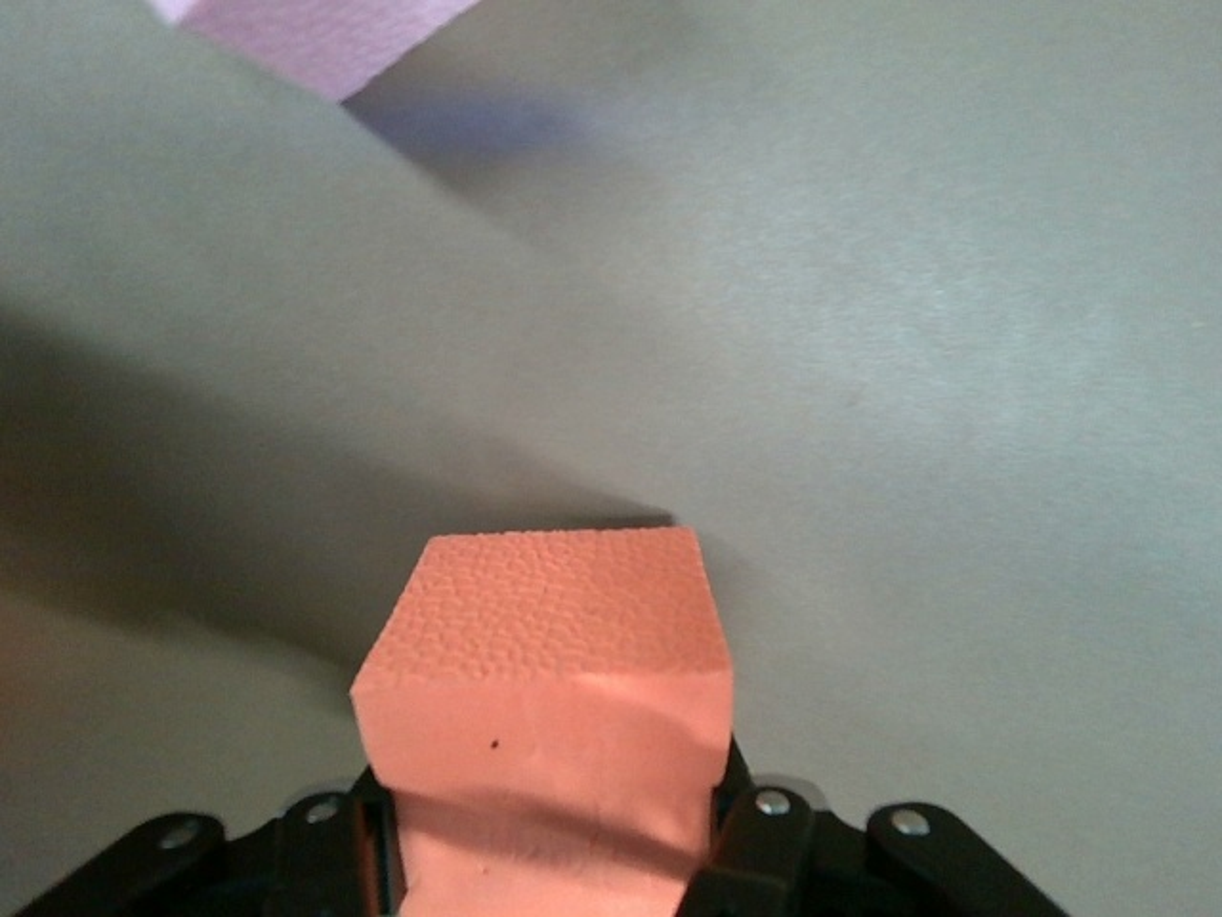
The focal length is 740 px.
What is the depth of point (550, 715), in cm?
11.4
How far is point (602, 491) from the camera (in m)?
0.172
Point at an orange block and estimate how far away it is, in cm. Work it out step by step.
Pixel: (545, 686)
Opposite edges: (359, 722), (730, 722)
Size in pixels = 730 - 359 = 371 px
True size ≈ 5.8 cm
Distance from the camera = focal length × true size / size in pixels = 740 × 5.8 / 371 = 11.6 cm
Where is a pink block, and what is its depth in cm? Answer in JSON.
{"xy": [329, 46], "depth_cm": 12.2}
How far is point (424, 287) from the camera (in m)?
0.158
